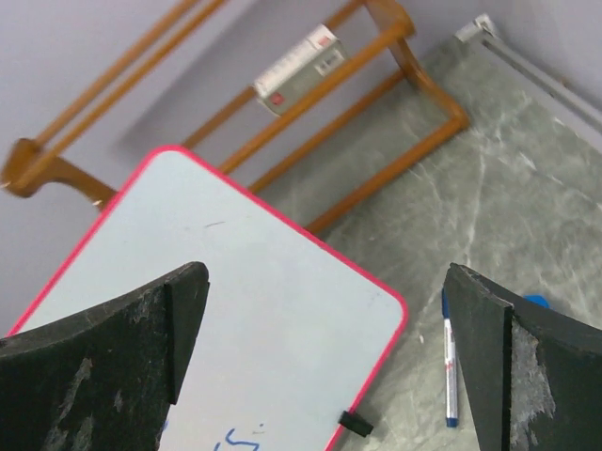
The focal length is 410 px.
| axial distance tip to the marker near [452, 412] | 2.5 cm |
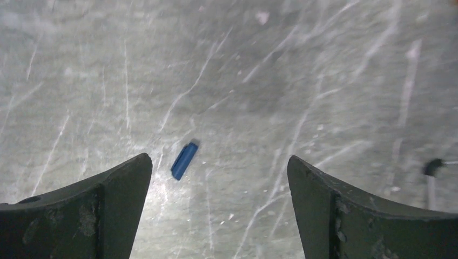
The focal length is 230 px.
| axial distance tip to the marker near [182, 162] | 5.2 cm |
